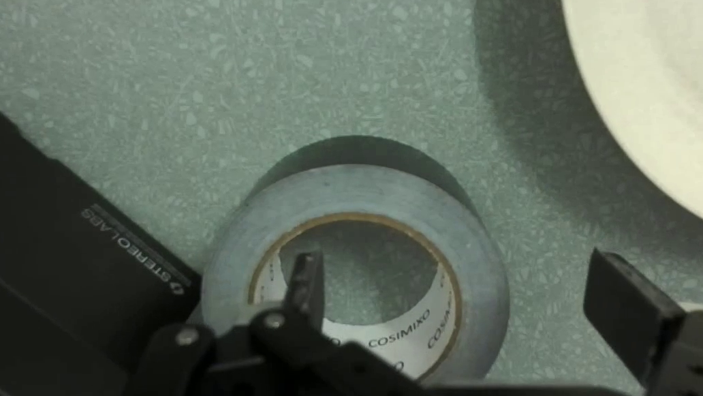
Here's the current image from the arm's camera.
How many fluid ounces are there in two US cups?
16 fluid ounces
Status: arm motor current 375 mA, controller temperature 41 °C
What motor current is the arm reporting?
375 mA
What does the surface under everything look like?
It is a grey-green surface covered in small pale speckles.
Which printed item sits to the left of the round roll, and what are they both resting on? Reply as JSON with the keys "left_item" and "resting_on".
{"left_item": "black box with STEREOLABS printed on it", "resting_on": "speckled surface"}
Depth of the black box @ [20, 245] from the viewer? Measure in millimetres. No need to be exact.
183
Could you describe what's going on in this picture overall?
A roll of grey tape lies on a speckled surface, seen from above, with a black box at its left and part of a round, pale object in the upper right corner. Dark gripper fingers reach in from the bottom, one of them over the opening of the roll.
